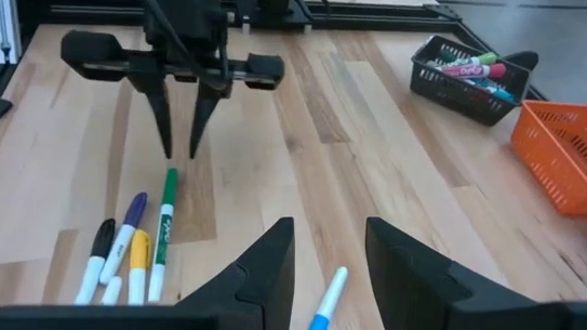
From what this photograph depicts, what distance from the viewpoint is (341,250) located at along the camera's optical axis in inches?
12.87

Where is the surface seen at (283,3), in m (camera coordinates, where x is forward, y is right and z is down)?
(0.597, -0.016, -0.273)

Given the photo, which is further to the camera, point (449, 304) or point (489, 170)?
point (489, 170)

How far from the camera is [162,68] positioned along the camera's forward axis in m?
0.306

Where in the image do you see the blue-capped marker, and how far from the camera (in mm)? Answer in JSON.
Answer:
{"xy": [323, 308], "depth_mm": 277}

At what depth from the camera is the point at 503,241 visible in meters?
0.358

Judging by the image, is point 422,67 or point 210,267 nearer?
point 210,267

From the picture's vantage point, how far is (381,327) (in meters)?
0.282

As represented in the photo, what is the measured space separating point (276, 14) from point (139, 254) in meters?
0.463

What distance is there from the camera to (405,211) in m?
0.369

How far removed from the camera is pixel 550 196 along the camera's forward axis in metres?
0.405

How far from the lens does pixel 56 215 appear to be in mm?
312

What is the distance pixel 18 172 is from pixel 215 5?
25.5 centimetres

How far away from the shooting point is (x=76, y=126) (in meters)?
0.392

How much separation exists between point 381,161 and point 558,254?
0.204 m

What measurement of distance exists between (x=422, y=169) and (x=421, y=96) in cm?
15.6

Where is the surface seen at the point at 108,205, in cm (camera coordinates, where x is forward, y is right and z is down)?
(32.7, -17.3, 3.7)

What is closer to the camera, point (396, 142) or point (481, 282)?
point (481, 282)
